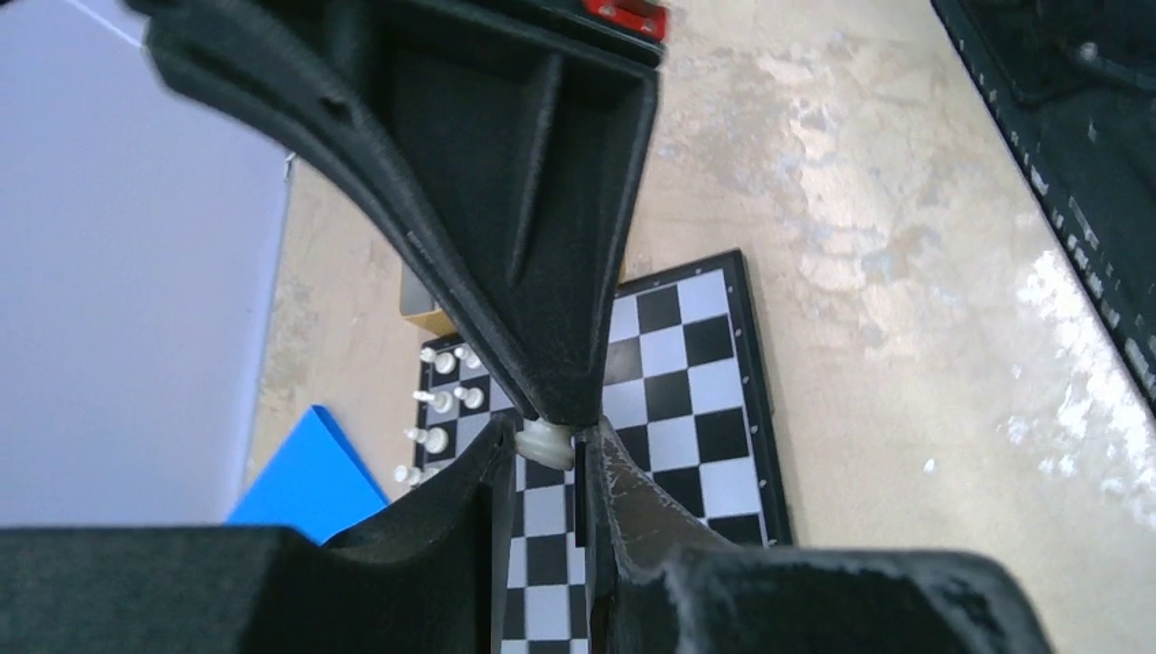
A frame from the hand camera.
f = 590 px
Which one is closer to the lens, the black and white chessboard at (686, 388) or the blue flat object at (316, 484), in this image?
the black and white chessboard
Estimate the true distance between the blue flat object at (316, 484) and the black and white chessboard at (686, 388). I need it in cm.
approximately 35.2 cm
